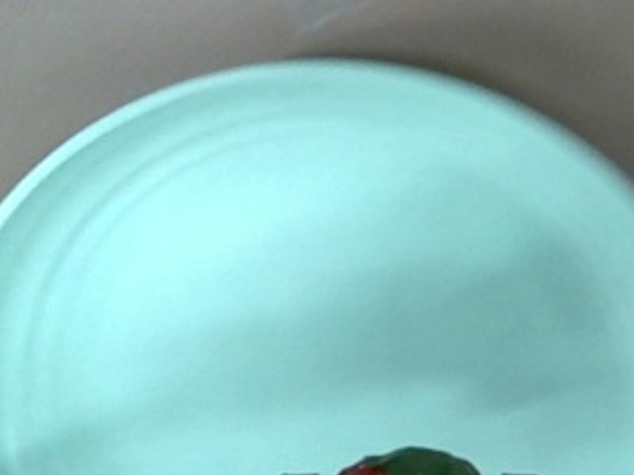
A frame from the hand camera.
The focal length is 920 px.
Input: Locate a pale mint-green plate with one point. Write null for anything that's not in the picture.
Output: (195, 290)
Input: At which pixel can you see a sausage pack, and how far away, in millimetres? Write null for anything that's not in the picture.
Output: null
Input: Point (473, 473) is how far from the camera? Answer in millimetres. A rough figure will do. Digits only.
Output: 153
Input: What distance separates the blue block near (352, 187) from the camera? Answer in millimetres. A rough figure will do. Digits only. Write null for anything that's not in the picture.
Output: null
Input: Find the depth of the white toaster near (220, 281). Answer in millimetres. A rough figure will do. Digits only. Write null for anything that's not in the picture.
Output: null
